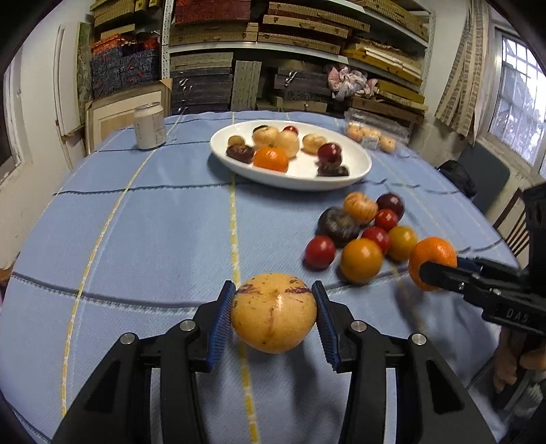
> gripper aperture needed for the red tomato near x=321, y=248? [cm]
I'd put it at 2.6 centimetres.
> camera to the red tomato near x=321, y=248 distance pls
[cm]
Somewhere near 17.4 centimetres.
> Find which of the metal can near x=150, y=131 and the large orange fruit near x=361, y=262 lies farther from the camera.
That would be the metal can.
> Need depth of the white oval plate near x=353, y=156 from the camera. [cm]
The camera is 33.7 centimetres from the white oval plate near x=353, y=156.
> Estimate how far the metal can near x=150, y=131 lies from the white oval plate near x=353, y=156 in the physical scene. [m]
Around 0.382 metres, point to point.
